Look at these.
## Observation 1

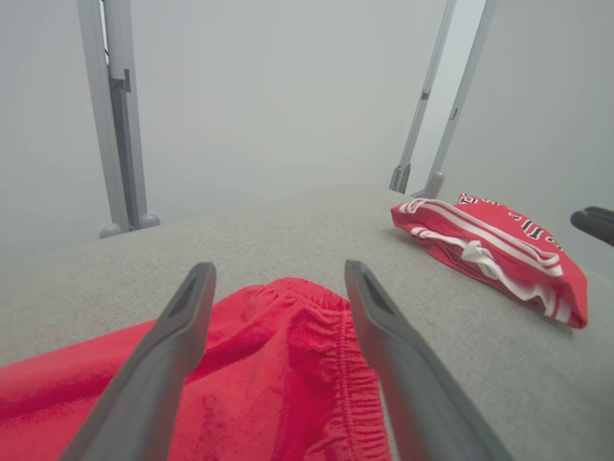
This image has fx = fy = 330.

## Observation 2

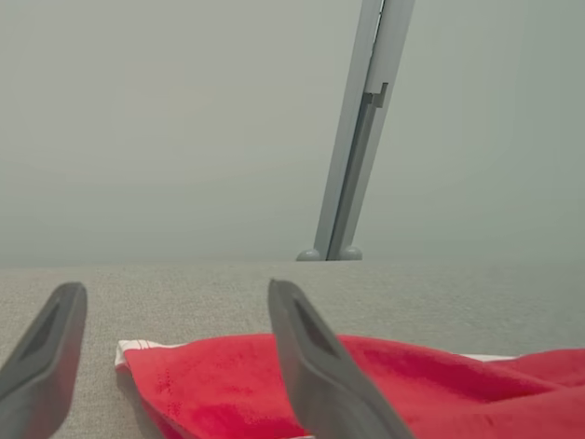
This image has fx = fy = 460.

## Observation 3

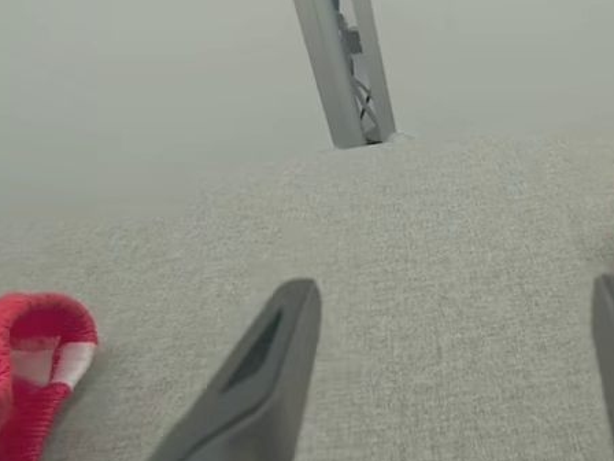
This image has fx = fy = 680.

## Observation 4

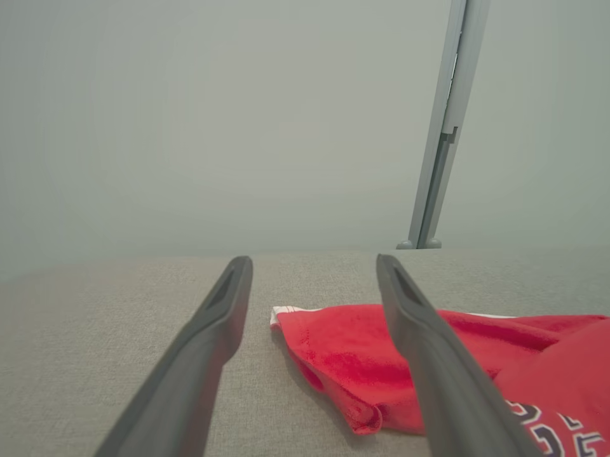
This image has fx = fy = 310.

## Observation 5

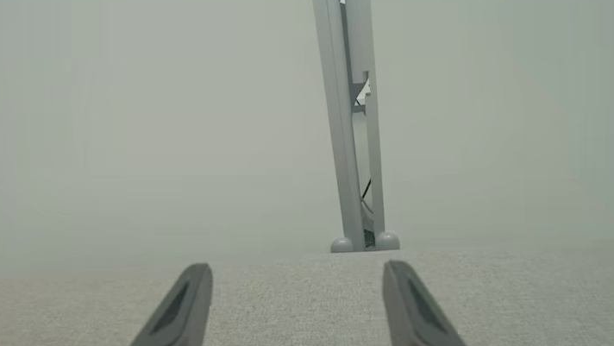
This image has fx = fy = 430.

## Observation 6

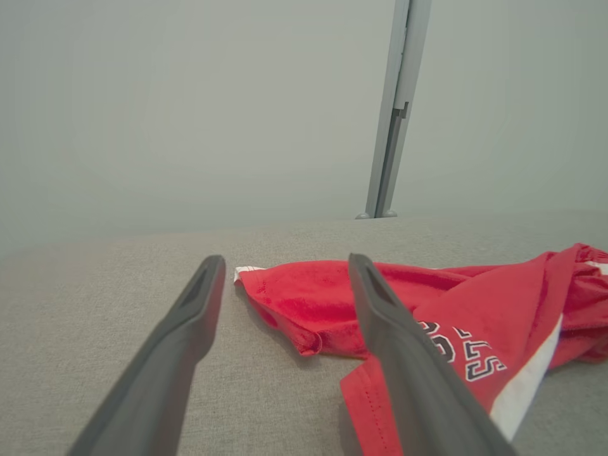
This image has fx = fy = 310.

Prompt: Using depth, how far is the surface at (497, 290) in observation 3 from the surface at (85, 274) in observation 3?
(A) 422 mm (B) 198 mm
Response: (B) 198 mm

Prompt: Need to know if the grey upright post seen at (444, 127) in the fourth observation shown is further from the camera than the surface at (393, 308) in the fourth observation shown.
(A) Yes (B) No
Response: (A) Yes

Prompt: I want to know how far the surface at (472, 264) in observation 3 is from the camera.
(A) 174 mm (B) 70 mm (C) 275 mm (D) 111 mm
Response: (C) 275 mm

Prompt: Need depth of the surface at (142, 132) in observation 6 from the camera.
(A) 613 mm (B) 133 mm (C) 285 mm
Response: (A) 613 mm

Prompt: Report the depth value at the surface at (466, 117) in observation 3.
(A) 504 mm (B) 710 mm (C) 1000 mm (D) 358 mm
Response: (B) 710 mm

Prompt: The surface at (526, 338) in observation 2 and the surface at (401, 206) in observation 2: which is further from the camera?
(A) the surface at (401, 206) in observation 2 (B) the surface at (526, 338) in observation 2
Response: (A) the surface at (401, 206) in observation 2

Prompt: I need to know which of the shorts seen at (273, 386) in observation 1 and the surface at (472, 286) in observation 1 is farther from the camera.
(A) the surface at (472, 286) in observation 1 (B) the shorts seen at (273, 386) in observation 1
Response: (A) the surface at (472, 286) in observation 1

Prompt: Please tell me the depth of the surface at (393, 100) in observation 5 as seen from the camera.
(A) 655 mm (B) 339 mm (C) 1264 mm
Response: (A) 655 mm

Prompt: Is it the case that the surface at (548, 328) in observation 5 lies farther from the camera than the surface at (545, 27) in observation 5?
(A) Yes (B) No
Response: (B) No

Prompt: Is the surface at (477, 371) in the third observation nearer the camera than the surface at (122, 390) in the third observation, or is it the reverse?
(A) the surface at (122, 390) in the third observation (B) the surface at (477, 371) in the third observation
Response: (B) the surface at (477, 371) in the third observation

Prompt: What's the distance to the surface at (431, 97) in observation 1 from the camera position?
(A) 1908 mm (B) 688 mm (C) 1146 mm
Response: (C) 1146 mm

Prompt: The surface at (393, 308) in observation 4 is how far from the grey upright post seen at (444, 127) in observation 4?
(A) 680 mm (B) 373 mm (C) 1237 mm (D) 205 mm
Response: (A) 680 mm

